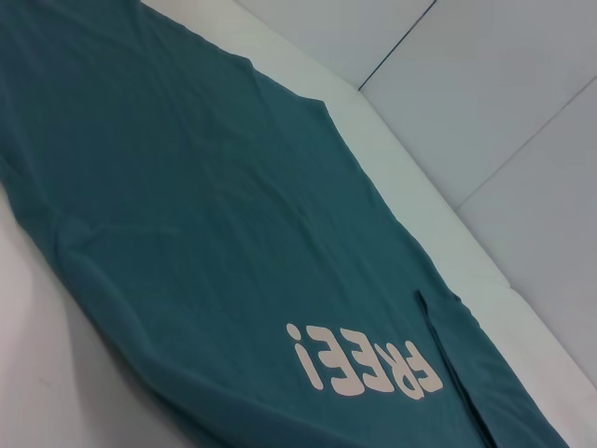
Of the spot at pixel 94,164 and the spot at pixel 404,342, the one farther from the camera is the spot at pixel 404,342.
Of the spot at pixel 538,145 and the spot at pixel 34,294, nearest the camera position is the spot at pixel 34,294.
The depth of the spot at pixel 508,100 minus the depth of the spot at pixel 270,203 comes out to five hundred forty millimetres.
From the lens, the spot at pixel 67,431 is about two hundred twenty-four millimetres away.
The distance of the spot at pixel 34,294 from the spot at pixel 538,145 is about nine hundred twenty-two millimetres.
